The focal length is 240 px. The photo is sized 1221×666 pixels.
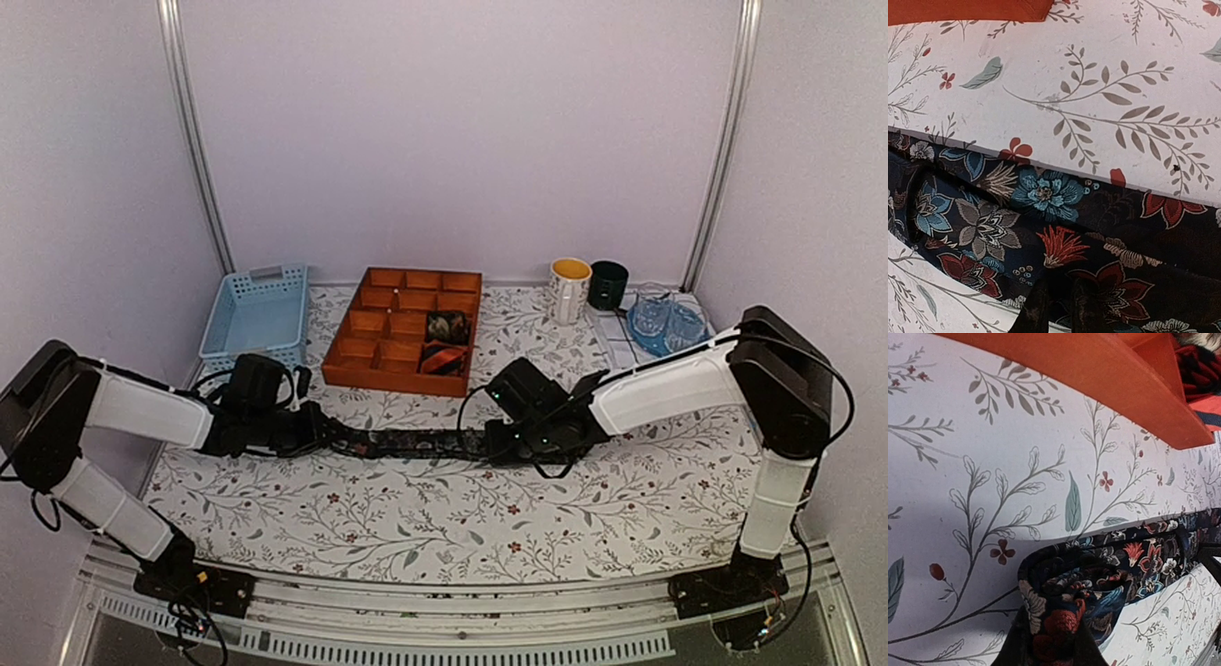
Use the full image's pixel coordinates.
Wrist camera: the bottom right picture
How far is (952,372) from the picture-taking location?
9.7 centimetres

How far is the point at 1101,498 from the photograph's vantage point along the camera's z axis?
0.16 metres

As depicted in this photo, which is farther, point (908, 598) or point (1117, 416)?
point (1117, 416)

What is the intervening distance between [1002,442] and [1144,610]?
18.4 centimetres

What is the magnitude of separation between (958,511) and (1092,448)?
9.6 cm

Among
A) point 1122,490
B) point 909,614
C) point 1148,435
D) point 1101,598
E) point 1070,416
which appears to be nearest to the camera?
point 909,614

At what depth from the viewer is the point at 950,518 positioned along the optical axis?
0.10 meters

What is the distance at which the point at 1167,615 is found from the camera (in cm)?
22.0

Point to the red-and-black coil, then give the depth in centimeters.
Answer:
(1204, 382), 16.9 centimeters

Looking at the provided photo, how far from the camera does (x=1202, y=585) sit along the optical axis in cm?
30.0

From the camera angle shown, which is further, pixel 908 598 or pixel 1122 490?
pixel 1122 490

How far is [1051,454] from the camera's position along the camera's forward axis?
0.13 metres

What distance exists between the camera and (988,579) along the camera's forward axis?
10.4cm

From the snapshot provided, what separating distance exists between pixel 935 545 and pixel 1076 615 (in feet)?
0.21

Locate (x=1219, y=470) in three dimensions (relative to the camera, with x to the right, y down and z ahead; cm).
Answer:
(33.1, -5.8, 39.4)

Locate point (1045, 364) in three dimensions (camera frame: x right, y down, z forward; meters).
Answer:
(-0.005, -0.078, 0.121)

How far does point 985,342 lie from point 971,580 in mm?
119

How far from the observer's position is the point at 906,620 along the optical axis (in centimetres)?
7.9
